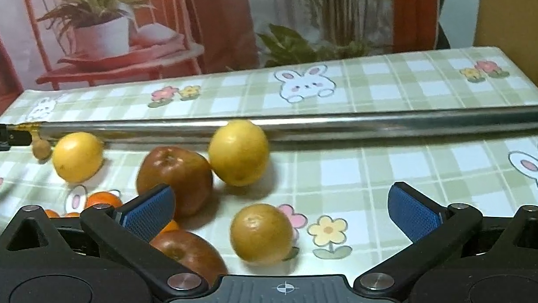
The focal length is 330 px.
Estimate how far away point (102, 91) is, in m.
0.503
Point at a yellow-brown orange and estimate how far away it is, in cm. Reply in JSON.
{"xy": [262, 233], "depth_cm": 21.2}
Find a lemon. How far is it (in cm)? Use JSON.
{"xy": [238, 153], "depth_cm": 27.4}
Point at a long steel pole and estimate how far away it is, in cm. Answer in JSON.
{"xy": [385, 124], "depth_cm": 30.8}
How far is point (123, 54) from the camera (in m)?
0.672
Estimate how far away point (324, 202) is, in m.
0.271
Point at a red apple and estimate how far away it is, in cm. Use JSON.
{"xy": [189, 254], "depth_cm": 18.7}
